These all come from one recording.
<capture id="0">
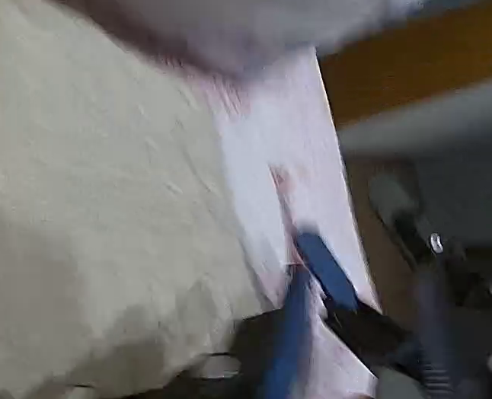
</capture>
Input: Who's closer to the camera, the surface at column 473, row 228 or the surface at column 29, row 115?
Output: surface at column 29, row 115
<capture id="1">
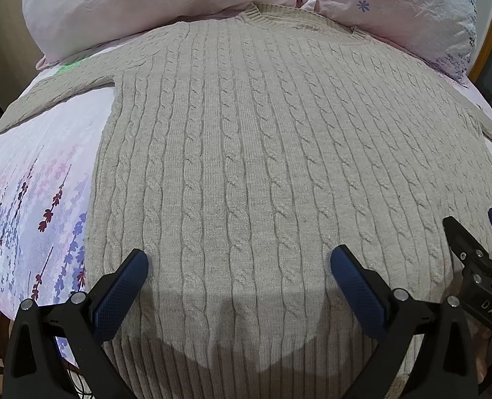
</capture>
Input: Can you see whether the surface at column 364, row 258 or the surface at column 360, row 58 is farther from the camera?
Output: surface at column 360, row 58
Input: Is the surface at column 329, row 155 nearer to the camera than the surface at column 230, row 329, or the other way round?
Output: surface at column 230, row 329
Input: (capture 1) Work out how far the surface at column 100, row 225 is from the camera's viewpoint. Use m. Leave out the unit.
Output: 0.121
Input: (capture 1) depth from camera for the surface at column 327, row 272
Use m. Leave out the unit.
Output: 0.114
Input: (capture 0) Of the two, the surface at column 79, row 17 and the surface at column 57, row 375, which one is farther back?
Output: surface at column 79, row 17
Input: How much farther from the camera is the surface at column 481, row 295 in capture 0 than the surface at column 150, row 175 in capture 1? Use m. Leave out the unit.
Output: 0.064
